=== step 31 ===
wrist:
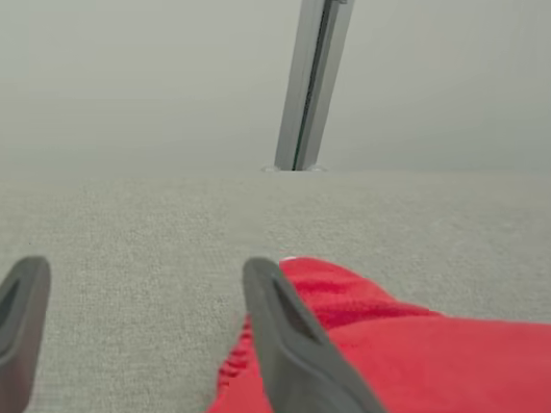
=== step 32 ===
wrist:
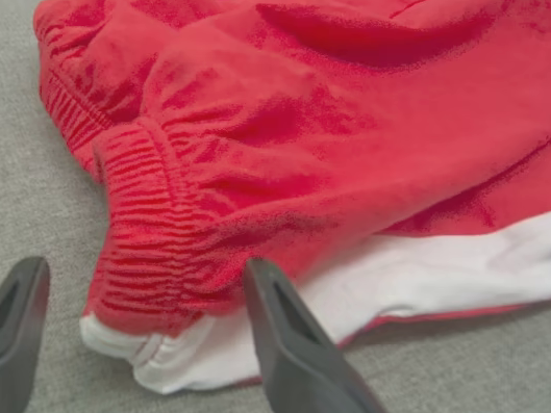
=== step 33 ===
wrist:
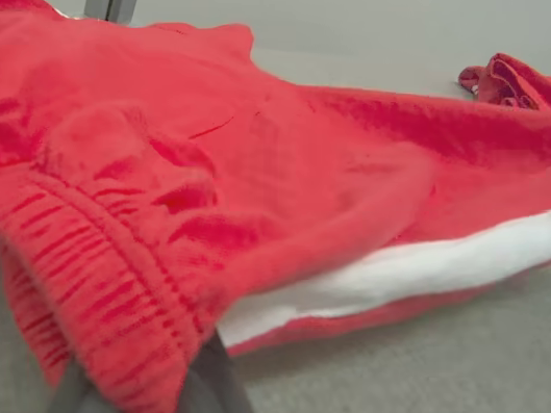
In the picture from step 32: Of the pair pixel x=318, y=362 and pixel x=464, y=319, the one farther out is pixel x=464, y=319.
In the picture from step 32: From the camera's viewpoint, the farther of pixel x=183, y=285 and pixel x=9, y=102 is pixel x=9, y=102.
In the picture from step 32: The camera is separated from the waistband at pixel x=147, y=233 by 10.5cm.
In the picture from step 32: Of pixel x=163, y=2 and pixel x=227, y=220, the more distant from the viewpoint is pixel x=163, y=2.
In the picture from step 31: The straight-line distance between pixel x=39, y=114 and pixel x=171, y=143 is 19.3cm.
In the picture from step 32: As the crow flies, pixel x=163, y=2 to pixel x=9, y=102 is 7.9cm.
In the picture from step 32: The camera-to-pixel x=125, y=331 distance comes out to 10.3cm.
